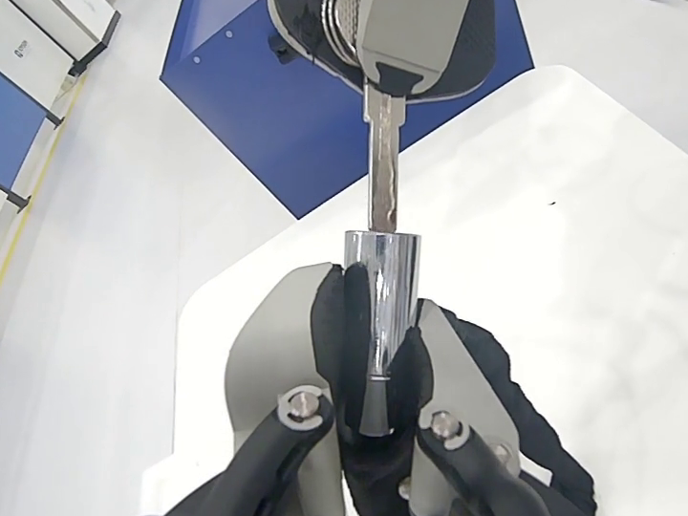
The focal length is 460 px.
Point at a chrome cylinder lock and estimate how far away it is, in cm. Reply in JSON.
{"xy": [383, 271], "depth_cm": 11.2}
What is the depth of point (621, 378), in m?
0.33
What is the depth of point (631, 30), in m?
1.35
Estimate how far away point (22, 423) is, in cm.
199.6
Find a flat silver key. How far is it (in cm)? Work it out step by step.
Position in the image: (385, 172)
Edges: (385, 96), (385, 232)
Span in pixels = 232 − 96 = 136 px
True span ≈ 3.2 cm
Depth = focal length × true span ÷ span in pixels = 460 × 3.2 ÷ 136 = 10.8 cm
